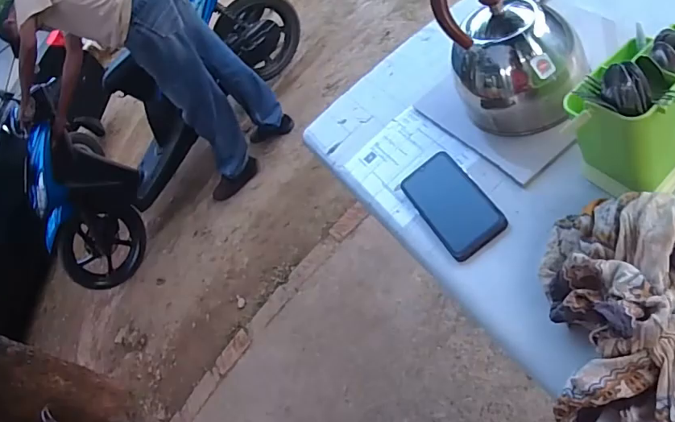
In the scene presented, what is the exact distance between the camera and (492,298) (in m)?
0.522

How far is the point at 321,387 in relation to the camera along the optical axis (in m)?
1.403

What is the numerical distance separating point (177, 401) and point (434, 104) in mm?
1583

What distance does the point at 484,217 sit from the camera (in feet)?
1.869

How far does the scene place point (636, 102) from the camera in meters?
0.363

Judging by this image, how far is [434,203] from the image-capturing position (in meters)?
0.620

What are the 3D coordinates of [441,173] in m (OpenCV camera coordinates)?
(0.134, -0.050, 0.638)

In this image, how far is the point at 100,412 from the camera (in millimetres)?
1803

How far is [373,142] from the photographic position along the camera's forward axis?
76.7 cm

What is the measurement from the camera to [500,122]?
2.045 ft

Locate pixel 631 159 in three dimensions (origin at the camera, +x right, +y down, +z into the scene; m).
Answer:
(0.278, -0.062, 0.423)

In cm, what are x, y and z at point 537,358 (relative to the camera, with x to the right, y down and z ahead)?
(20.3, 15.0, 46.1)

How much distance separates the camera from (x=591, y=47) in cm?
57.7

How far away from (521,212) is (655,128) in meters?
0.202
